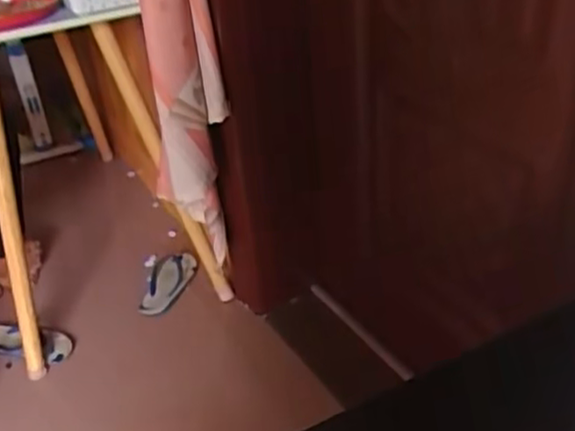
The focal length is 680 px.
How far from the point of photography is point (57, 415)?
4.886 feet

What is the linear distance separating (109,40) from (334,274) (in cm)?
69.9

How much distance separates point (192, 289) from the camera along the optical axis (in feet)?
5.672

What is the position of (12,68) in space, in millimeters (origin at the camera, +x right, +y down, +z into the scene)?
(-815, -436, 2123)

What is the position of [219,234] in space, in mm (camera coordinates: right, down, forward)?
(-144, 43, 1488)

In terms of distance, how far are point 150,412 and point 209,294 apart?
33.8cm

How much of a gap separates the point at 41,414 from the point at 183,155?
662 mm

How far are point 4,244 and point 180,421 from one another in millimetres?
519

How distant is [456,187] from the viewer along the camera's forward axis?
4.190ft

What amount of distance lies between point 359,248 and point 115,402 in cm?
63.6

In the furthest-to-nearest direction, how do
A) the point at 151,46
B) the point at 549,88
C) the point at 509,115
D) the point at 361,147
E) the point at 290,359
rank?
the point at 290,359
the point at 361,147
the point at 151,46
the point at 509,115
the point at 549,88

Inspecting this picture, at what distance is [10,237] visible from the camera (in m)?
1.427

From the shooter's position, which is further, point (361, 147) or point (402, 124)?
point (361, 147)

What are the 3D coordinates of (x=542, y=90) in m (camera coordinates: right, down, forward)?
(0.372, -0.181, 0.992)

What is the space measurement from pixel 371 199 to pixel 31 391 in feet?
2.791

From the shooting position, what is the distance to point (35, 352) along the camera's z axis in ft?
4.979

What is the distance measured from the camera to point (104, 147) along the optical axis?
2.283m

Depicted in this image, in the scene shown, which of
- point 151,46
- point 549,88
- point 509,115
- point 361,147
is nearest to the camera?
point 549,88

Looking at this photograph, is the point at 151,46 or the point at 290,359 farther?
the point at 290,359

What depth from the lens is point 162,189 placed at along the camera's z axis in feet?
4.781

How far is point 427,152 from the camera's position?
1.250 metres

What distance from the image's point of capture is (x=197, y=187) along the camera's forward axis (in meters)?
1.324

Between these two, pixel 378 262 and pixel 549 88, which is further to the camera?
pixel 378 262
